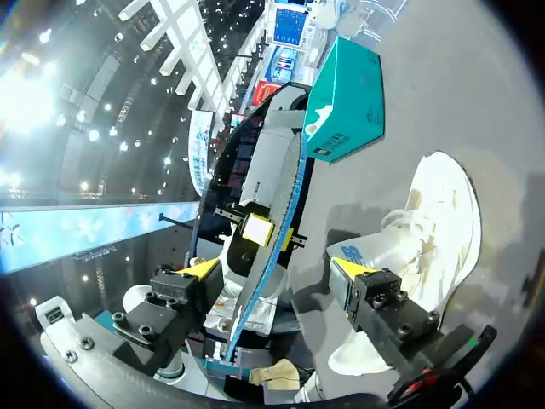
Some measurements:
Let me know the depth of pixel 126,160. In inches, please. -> Approx. 149.2 in
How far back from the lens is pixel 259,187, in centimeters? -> Approx. 258.4 cm
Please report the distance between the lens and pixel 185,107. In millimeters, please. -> Approx. 5576 mm
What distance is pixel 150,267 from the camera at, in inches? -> Approx. 213.8 in
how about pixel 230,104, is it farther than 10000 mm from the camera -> No
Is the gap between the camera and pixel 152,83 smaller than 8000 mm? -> Yes
